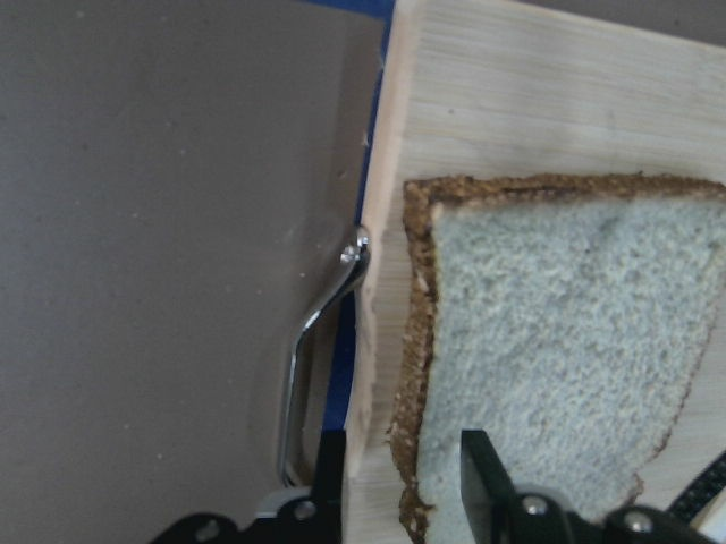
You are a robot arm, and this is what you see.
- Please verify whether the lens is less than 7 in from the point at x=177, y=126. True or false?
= true
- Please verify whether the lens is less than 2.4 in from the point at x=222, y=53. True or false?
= false
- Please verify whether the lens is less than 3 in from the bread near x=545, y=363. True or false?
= false
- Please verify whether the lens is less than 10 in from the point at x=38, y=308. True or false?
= true
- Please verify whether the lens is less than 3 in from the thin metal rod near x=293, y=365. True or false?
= false
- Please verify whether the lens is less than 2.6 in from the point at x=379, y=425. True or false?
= false
